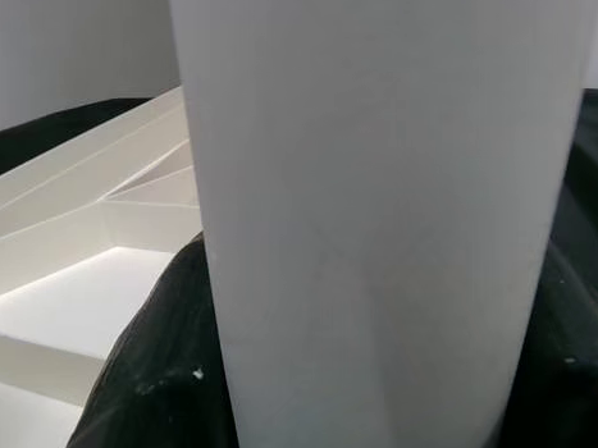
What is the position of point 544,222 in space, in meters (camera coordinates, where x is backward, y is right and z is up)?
(-0.054, 0.026, 0.000)

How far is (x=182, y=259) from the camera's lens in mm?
73

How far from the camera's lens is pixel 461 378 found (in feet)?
0.18

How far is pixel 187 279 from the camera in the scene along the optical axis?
0.07 meters

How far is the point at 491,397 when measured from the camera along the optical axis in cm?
5.8

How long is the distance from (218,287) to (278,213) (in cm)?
1.2

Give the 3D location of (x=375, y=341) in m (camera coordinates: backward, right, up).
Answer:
(-0.054, 0.008, -0.012)

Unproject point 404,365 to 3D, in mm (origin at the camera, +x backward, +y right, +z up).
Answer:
(-54, 11, -15)

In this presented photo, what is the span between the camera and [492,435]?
60 mm

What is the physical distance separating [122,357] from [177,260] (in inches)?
0.66

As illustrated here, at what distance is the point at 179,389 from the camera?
0.185 feet

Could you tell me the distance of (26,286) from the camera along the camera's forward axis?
0.31 m

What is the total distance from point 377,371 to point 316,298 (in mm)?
10

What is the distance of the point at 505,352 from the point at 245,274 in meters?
0.03

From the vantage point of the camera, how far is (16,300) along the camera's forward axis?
29.8 centimetres

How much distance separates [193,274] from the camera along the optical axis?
68 millimetres

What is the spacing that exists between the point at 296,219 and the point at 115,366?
0.092 feet
